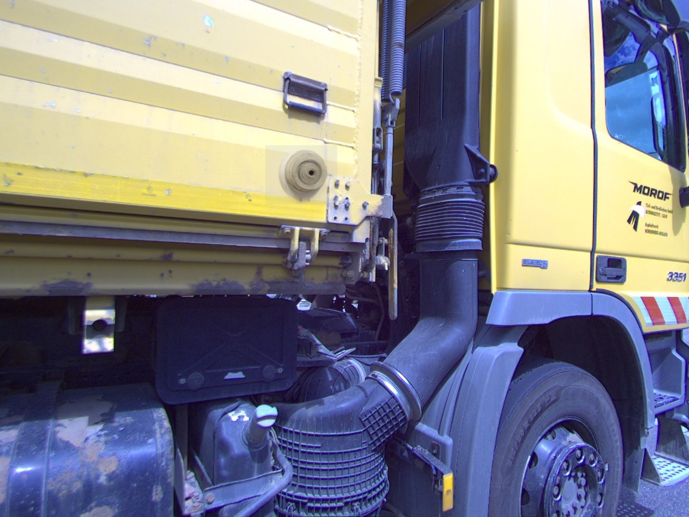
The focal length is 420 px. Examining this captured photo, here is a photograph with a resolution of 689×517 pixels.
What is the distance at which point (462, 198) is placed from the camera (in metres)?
1.57

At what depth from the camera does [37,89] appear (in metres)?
1.09

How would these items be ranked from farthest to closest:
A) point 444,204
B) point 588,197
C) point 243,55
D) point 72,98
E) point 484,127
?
point 588,197, point 444,204, point 484,127, point 72,98, point 243,55

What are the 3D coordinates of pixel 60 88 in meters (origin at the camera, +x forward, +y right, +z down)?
(1.12, -0.75, -0.43)

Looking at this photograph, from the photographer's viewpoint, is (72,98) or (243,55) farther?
(72,98)

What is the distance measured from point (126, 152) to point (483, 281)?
136cm

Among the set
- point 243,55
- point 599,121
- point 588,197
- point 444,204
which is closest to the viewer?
point 243,55

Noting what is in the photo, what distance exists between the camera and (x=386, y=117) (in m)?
1.23

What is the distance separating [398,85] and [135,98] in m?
0.76

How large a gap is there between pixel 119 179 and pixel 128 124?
0.52ft

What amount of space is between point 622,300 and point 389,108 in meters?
1.56

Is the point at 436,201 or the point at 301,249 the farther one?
the point at 436,201

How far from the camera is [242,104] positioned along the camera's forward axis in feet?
3.53

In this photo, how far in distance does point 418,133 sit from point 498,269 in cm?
72

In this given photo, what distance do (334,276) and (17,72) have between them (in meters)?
2.03

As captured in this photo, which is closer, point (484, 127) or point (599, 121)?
point (484, 127)

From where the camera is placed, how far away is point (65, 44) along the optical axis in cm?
114

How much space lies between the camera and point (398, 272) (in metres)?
2.08

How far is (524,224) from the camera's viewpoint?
56.1 inches

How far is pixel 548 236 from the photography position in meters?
1.56

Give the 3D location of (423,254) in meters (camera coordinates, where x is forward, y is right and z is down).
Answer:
(1.71, 0.32, -0.01)

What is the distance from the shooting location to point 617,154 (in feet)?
6.63

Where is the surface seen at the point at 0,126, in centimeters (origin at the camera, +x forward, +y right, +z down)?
(106, -86, -32)
